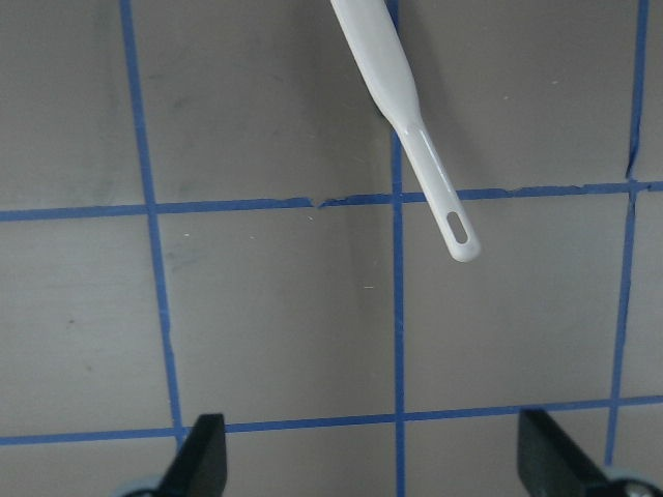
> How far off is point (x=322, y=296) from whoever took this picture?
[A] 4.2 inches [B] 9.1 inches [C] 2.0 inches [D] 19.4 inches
D
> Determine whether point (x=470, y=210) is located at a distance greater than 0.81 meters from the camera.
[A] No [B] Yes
A
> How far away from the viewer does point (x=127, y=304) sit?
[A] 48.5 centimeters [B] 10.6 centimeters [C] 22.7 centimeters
A
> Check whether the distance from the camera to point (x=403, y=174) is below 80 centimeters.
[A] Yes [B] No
A
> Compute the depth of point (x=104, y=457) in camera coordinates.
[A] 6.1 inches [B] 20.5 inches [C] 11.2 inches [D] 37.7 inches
B
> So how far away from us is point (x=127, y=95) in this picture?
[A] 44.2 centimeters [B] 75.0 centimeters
A
